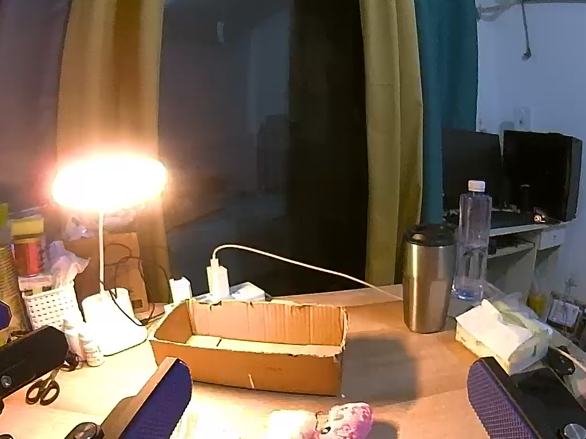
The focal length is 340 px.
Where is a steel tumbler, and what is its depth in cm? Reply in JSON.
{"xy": [428, 269], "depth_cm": 49.7}
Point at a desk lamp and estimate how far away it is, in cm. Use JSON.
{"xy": [103, 183], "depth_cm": 35.6}
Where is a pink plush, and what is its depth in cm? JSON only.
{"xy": [345, 427], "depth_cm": 31.7}
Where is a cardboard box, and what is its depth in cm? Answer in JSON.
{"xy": [283, 344], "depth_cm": 51.9}
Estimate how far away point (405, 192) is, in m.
1.123
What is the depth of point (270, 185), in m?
1.022
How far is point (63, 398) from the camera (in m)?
0.346
